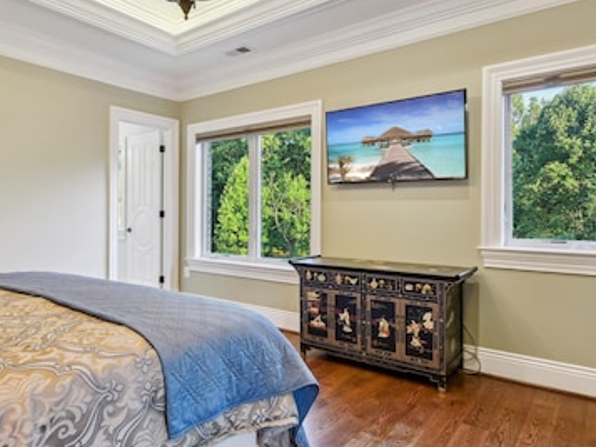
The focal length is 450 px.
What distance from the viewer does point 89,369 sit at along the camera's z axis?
3.59ft

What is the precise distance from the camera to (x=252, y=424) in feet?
5.21

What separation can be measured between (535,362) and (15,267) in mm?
3837

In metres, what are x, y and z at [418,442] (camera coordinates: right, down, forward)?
(0.56, 1.06, 2.31)

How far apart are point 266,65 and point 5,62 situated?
224 centimetres

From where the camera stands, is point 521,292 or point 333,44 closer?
point 521,292

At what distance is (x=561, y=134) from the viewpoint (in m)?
3.12

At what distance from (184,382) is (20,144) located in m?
3.07

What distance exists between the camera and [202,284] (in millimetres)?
4728

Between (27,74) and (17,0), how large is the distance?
712 millimetres

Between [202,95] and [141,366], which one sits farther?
[202,95]

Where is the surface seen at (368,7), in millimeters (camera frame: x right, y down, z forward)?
(476, -1568, 3300)

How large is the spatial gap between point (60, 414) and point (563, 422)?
2.59 meters

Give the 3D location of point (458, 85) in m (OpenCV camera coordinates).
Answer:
(1.09, -0.97, 3.32)

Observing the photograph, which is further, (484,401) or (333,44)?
(333,44)

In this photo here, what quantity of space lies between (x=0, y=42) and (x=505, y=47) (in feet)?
12.2

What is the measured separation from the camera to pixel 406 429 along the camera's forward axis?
244 centimetres

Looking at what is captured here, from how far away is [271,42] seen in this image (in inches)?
151

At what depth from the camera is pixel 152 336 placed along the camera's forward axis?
1.34 m

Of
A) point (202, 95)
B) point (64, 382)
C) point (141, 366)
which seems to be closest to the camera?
point (64, 382)

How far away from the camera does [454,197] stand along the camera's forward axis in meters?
3.34

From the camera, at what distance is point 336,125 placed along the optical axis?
376 cm

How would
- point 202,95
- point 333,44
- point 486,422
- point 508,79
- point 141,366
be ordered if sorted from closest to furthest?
point 141,366
point 486,422
point 508,79
point 333,44
point 202,95
